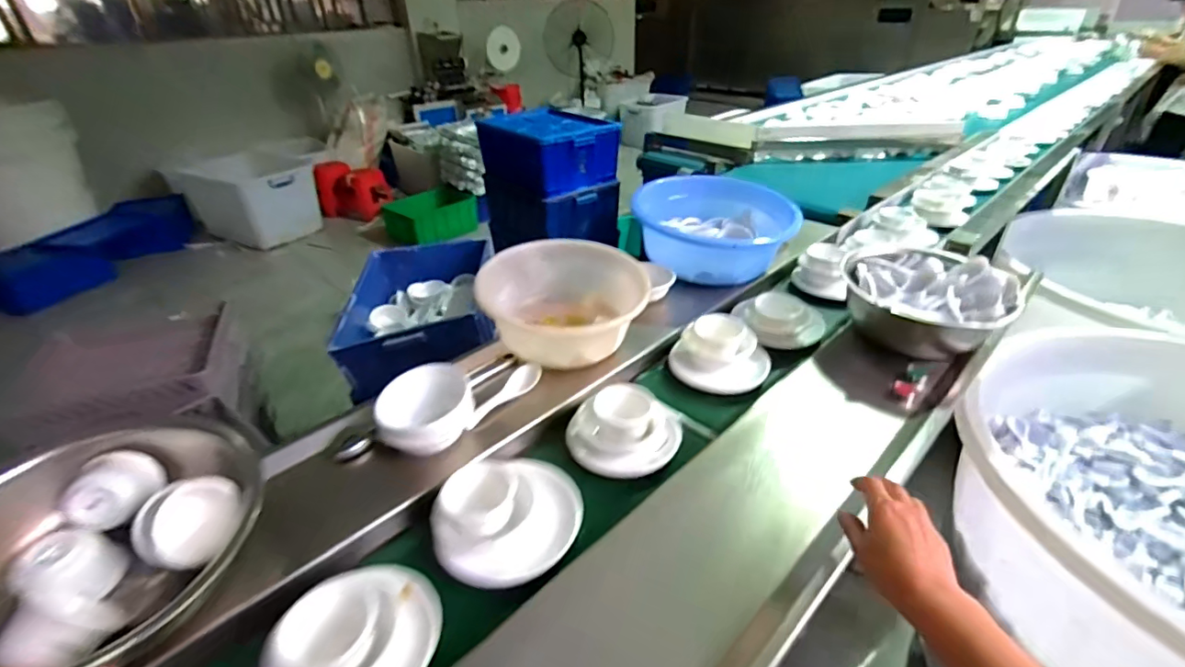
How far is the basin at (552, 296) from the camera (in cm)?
88.3
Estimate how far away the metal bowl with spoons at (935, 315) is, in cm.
85.0
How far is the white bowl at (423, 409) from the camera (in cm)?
68.5
